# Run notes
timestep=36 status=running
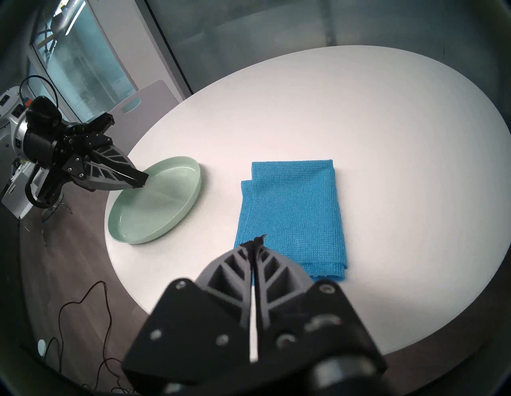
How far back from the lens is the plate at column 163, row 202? About 327 mm.
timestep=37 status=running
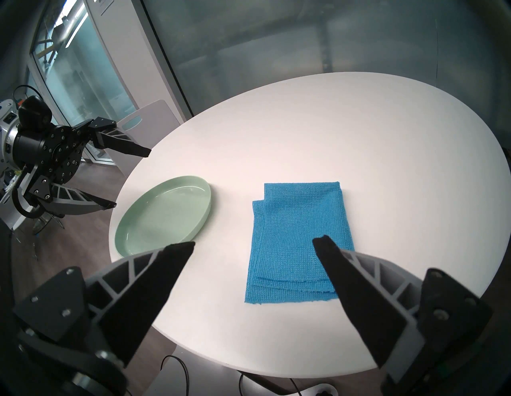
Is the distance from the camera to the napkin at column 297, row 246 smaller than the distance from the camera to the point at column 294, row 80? Yes.
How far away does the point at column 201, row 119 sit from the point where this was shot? About 691 mm.
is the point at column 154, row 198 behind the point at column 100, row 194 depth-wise No.
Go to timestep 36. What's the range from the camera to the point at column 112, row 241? About 305 mm.
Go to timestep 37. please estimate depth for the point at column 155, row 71 About 1109 mm.
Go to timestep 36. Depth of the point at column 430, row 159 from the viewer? About 215 mm.
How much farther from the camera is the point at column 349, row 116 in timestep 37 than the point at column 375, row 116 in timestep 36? 120 mm.
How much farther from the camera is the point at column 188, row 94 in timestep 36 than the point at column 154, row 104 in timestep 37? 210 mm.
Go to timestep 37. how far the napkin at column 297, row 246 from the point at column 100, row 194 About 2891 mm.
